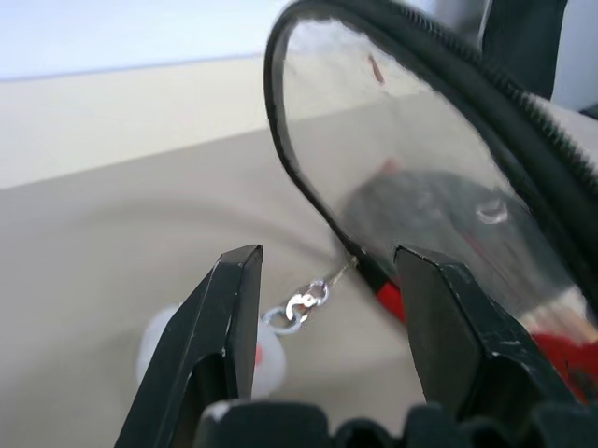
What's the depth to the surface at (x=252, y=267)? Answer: approximately 8.5 centimeters
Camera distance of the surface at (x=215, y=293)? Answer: approximately 7.1 centimeters
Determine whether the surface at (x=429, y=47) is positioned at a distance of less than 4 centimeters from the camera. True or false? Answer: false
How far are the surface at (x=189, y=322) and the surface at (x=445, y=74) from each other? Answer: approximately 8.2 centimeters
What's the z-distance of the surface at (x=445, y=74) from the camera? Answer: approximately 9.1 centimeters
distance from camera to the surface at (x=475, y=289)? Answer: approximately 7.3 centimeters
